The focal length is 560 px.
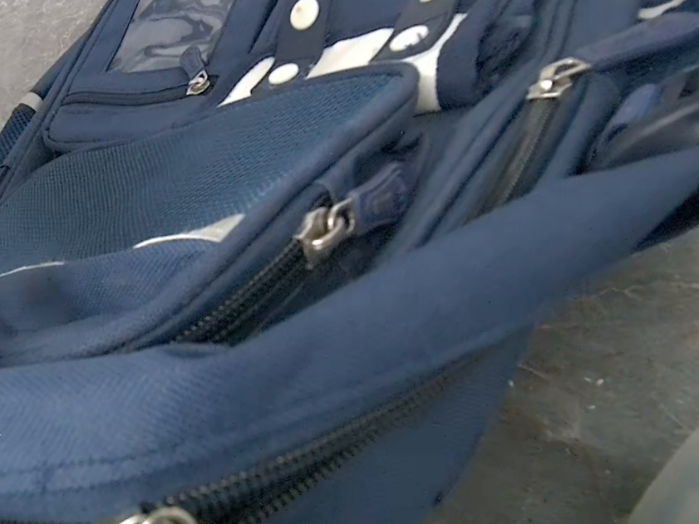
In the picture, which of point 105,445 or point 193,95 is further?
point 193,95

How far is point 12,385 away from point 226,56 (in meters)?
0.26

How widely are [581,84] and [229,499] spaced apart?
0.458 ft

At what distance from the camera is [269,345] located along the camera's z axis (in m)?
0.08

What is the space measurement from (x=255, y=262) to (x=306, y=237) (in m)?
0.01

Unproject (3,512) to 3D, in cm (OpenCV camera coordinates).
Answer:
(-5.0, 3.5, 7.0)

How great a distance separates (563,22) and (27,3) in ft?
1.79

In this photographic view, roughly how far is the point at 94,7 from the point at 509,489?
1.618 feet

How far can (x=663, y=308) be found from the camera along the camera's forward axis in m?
0.26

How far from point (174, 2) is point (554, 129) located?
10.57 inches

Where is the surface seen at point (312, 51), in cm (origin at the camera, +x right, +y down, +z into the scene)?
(-2.0, -9.1, 27.0)

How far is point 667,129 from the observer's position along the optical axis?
150 millimetres

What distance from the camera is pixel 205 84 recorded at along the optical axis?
0.30 m

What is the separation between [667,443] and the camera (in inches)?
9.05

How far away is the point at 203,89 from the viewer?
0.29m

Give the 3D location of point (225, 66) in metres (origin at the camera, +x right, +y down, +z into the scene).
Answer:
(-0.067, -0.100, 0.301)

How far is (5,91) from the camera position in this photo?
44.9 centimetres

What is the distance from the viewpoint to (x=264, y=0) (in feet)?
1.04

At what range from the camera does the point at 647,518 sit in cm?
20.6
